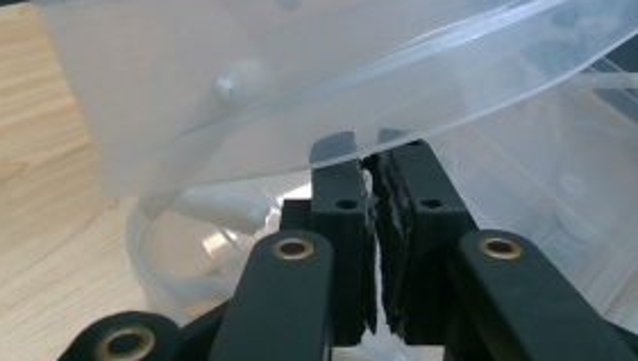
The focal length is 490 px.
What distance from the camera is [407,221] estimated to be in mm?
87

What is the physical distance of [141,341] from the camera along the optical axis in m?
0.063

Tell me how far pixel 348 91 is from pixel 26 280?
266mm

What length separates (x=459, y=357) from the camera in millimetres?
82

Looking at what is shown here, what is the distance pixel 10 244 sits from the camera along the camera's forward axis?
299mm

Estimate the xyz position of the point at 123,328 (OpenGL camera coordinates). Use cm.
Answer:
(-2.5, -1.9, -6.4)

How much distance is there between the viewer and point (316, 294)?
0.223ft

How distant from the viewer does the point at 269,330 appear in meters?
0.061

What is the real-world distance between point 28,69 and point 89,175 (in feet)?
0.405

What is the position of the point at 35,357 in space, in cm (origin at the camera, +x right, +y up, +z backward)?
(-15.0, -9.4, -26.3)

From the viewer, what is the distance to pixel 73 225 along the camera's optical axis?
12.44 inches

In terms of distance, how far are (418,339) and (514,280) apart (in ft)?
0.096

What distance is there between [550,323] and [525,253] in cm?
1.7

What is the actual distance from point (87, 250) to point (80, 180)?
5.7 cm

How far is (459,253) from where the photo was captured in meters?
0.078

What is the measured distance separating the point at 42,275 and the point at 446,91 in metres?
0.277

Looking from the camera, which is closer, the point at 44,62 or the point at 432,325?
the point at 432,325

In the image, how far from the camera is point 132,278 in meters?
0.302

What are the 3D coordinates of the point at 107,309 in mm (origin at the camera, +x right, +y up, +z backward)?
(-122, -75, -287)

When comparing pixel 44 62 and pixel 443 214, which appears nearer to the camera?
pixel 443 214

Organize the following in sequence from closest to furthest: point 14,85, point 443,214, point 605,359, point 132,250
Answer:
point 605,359 → point 443,214 → point 132,250 → point 14,85

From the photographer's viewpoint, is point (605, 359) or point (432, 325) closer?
point (605, 359)

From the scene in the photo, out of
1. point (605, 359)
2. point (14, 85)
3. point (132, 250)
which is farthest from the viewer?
point (14, 85)
